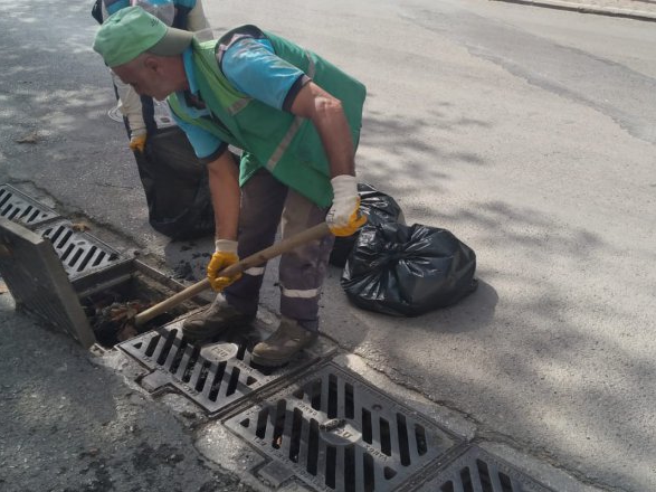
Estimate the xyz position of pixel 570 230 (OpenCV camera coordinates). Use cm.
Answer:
(141, -9, 433)

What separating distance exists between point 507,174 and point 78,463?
347 centimetres

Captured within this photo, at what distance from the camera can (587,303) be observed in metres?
3.61

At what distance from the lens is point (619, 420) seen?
2.84 metres

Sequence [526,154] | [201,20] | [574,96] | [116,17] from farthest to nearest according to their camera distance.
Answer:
[574,96] > [526,154] > [201,20] > [116,17]

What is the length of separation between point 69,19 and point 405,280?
25.2 feet

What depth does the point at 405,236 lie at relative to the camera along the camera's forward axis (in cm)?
374

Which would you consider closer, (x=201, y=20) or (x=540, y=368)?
(x=540, y=368)

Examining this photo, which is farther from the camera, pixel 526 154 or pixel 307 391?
pixel 526 154

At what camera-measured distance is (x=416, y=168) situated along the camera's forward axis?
519 centimetres

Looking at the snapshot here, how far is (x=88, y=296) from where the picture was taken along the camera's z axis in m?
3.72

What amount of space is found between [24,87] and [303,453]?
5.32 metres

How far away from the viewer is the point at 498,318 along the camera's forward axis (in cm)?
351

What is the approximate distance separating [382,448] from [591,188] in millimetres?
2905

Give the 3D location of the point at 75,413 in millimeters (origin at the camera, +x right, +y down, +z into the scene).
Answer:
(-954, 631, 2865)

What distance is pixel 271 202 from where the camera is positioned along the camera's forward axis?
3260 mm

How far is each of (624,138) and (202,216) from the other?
355cm

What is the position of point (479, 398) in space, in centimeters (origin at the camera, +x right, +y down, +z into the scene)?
(60, 60, 296)

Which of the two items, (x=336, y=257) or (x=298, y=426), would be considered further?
(x=336, y=257)

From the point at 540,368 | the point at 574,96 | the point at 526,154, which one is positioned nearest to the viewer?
the point at 540,368

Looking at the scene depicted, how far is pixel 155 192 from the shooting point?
4158mm

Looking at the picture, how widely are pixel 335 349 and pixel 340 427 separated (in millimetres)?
529

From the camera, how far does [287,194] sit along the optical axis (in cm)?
316
